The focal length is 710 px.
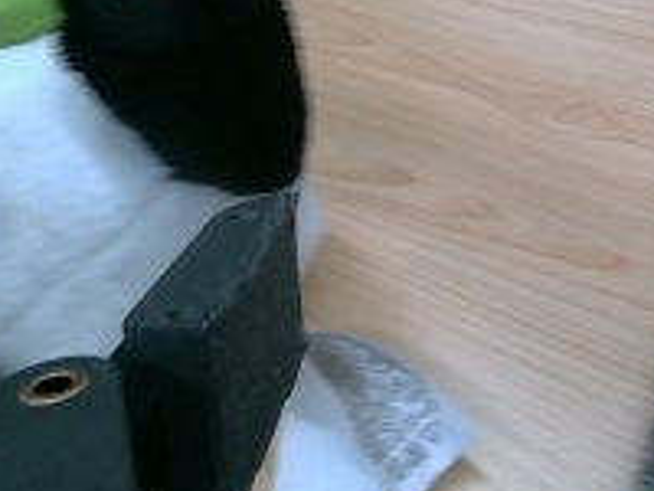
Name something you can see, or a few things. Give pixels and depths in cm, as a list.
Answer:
- white sewn-in label (367, 453): 20.4 cm

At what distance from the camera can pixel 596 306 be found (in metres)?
0.213

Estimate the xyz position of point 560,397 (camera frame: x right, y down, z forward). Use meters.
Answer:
(0.067, 0.044, 0.199)

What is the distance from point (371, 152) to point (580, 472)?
145 mm

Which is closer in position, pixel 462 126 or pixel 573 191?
pixel 573 191

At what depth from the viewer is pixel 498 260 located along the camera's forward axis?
0.233 meters

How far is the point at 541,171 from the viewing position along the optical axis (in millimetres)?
251

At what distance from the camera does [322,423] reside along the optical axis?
0.213 m

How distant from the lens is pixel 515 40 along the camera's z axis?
30.1cm

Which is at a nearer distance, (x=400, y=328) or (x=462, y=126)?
(x=400, y=328)

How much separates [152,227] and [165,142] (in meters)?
0.023

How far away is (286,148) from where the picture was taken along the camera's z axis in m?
0.185

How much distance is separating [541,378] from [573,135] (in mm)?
102

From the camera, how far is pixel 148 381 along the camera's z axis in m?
0.073

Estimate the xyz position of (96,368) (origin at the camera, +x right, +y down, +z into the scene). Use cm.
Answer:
(-2.1, 1.1, 7.2)

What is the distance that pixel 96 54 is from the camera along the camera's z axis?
0.156 m

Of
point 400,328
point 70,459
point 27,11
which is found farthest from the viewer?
point 400,328

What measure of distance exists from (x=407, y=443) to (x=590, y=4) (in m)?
0.219
